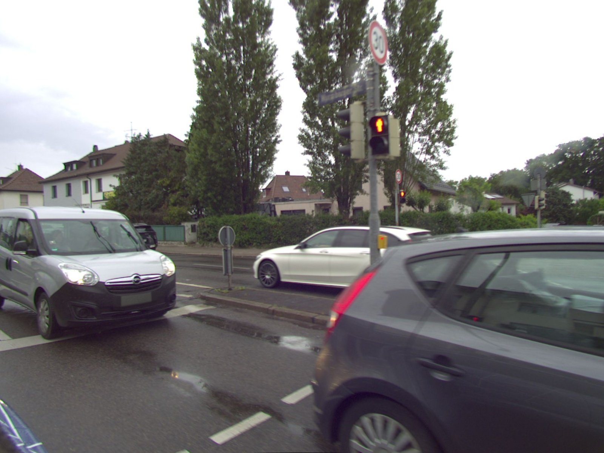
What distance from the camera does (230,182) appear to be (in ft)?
69.9

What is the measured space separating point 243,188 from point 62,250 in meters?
16.5

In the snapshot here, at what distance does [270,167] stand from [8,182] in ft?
183

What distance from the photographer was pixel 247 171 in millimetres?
22516

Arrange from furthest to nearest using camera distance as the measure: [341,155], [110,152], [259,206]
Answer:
1. [110,152]
2. [259,206]
3. [341,155]

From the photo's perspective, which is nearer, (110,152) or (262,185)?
(262,185)

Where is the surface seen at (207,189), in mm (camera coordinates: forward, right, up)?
(21248, -5338, 2043)

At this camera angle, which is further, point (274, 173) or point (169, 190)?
point (169, 190)

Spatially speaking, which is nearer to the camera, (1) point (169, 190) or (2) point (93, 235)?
(2) point (93, 235)

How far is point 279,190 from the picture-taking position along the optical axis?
5389 centimetres

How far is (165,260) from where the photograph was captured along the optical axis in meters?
6.02

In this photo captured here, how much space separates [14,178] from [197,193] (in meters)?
54.9

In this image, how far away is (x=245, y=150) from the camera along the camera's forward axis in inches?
814

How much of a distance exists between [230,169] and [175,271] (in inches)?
602

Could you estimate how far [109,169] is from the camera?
38.7m

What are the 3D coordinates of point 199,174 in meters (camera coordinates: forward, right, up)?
(20.51, -5.58, 2.72)

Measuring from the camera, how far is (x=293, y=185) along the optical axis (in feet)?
183

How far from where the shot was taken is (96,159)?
136 feet

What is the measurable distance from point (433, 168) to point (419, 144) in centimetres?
167

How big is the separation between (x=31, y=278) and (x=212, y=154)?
15220 millimetres

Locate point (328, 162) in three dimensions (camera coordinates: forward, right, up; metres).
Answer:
(18.93, 1.33, 3.13)

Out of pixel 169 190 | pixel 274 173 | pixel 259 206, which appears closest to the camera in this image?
pixel 274 173

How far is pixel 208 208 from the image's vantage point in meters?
23.0
